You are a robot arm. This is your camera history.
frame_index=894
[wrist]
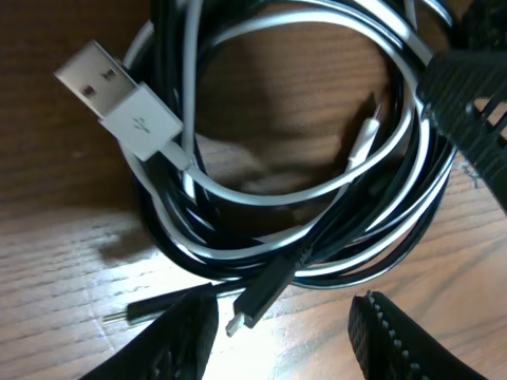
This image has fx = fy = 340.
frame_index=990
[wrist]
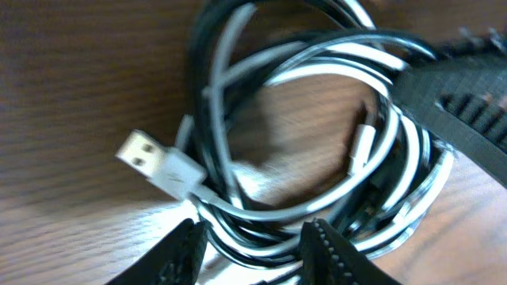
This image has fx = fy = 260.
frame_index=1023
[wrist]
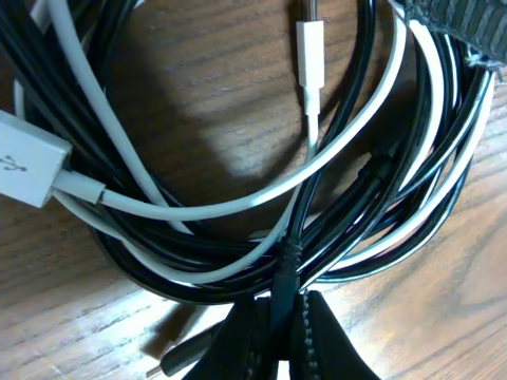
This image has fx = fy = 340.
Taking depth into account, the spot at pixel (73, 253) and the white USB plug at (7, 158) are 4 cm apart.
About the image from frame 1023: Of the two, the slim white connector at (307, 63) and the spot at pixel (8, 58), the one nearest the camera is the spot at pixel (8, 58).
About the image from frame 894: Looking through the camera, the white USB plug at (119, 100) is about 8 cm away.
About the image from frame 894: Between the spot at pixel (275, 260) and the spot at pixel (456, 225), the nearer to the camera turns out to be the spot at pixel (275, 260).
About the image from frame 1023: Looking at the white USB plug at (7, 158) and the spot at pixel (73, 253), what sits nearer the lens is the white USB plug at (7, 158).
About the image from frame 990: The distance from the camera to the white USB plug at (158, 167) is 8 cm.
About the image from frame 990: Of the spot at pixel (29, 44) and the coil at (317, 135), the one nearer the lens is the spot at pixel (29, 44).
